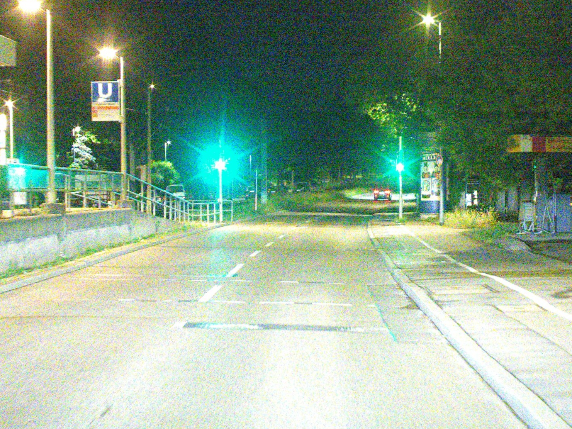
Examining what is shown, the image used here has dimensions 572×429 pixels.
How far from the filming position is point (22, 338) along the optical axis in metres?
13.5

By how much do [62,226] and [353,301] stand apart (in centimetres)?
761

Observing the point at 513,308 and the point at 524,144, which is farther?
the point at 524,144

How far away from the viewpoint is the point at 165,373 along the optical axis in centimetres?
1096

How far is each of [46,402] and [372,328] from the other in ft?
20.2

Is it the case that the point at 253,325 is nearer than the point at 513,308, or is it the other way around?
the point at 253,325

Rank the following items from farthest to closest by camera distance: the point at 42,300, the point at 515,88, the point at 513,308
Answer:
1. the point at 515,88
2. the point at 42,300
3. the point at 513,308

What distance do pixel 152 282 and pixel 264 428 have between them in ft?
43.1

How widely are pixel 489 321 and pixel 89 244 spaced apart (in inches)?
556

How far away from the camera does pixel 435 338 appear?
14.1 metres

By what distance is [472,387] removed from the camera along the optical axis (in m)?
10.7

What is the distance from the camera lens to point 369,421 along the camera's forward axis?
8.98 metres

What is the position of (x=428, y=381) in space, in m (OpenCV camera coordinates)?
(1.18, 1.37, 10.89)

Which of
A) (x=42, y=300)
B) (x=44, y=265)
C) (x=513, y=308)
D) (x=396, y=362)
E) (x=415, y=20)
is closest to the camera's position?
(x=396, y=362)

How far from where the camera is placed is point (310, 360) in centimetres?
1208

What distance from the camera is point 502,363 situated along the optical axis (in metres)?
11.3

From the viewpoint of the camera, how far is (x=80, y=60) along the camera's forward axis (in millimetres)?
70432

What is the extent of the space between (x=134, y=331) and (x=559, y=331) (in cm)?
447

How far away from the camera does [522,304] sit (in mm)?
16528

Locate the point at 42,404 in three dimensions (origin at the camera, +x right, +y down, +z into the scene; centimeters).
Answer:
(-174, 135, 947)

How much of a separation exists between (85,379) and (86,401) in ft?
3.54

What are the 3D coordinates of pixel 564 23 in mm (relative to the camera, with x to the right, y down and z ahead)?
(7067, -4824, 33493)
